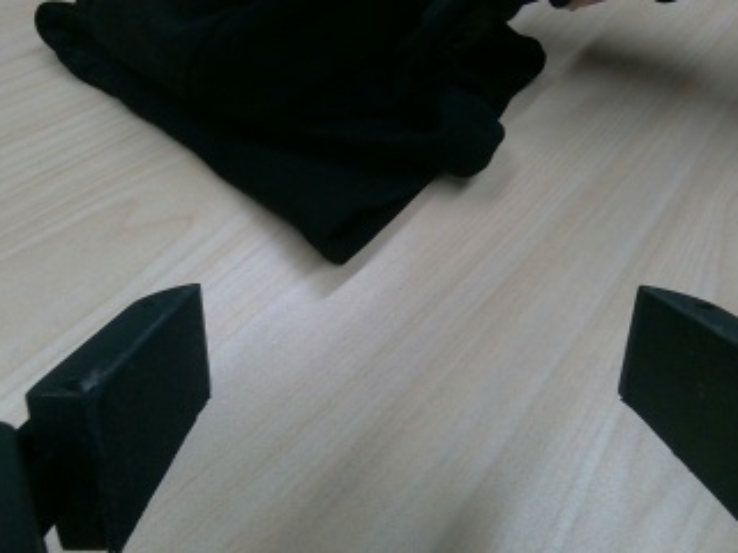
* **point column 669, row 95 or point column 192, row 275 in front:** Point column 192, row 275
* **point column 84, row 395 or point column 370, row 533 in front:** Point column 84, row 395
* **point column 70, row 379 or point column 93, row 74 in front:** Point column 70, row 379
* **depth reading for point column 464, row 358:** 6.2 inches
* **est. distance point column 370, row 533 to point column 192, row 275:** 3.8 inches
